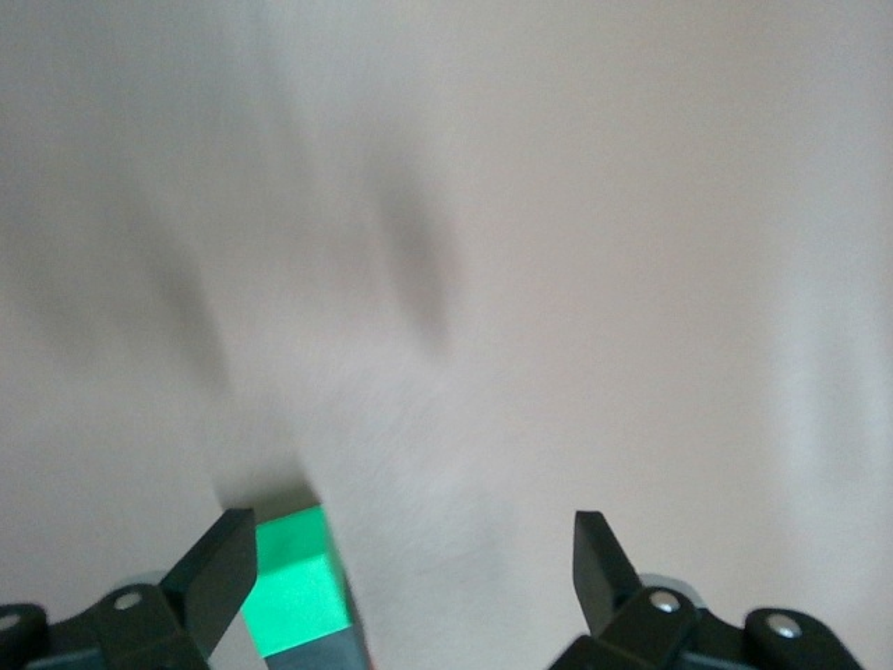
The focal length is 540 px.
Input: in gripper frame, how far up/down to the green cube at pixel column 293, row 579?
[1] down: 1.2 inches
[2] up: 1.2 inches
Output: [1]
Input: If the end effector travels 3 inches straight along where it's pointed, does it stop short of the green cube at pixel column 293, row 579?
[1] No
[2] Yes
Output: [1]
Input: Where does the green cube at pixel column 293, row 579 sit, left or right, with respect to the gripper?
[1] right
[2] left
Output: [2]
